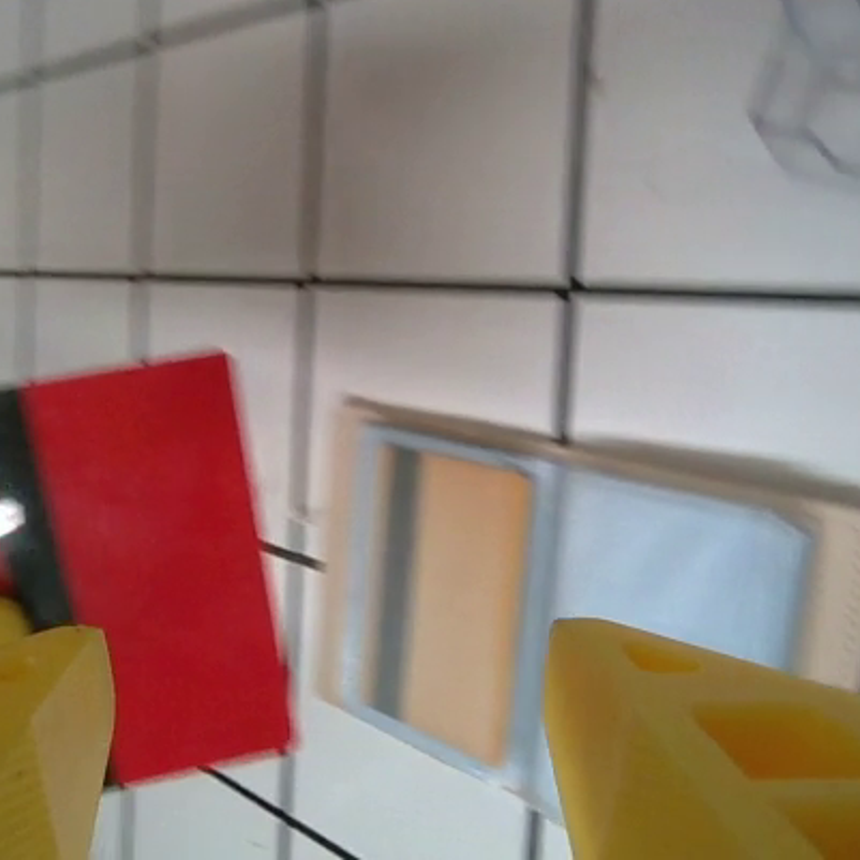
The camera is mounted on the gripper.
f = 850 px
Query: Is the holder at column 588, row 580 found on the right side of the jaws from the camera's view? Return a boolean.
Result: True
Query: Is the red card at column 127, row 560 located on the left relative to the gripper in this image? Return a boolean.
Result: True
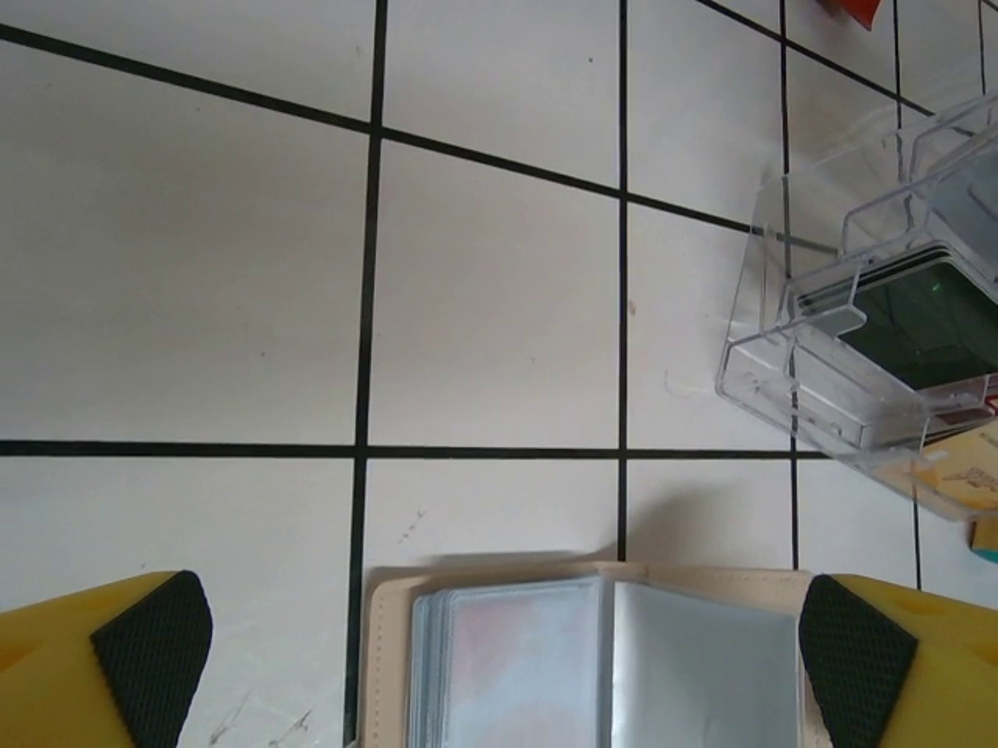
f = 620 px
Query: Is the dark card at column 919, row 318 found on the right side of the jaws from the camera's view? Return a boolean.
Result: True
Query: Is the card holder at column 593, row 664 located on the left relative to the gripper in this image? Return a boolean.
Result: False
